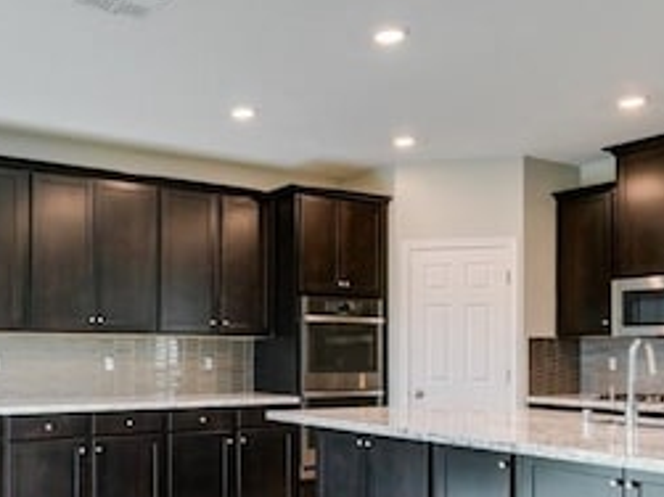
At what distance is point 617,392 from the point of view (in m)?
6.22

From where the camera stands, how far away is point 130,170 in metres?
5.89

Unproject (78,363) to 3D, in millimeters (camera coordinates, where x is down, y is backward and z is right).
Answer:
(841, -5505, -1865)

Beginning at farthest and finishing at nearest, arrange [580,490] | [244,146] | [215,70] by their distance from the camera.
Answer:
[244,146]
[215,70]
[580,490]

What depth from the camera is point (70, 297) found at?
5208 mm

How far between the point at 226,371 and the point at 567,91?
323 centimetres

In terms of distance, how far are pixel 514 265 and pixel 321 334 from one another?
1.56m

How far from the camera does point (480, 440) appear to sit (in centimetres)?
327

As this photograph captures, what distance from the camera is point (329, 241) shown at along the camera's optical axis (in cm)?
623

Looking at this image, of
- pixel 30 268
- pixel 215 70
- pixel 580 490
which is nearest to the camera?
pixel 580 490

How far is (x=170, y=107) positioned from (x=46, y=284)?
1455 millimetres

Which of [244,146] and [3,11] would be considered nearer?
[3,11]

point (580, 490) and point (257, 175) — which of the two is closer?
point (580, 490)

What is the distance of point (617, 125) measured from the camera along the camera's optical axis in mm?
5662

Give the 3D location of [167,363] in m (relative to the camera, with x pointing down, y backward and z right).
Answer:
(0.90, -5.98, -1.29)

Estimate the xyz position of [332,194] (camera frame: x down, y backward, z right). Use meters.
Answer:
(-0.40, -6.30, -0.03)

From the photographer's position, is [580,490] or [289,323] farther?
[289,323]

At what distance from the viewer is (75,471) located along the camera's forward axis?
4760mm

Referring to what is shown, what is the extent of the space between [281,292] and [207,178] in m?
1.09

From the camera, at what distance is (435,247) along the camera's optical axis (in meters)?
6.51

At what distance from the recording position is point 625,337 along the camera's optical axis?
20.3 feet

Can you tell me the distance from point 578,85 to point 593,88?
117 mm

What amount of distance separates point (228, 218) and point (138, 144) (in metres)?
0.88
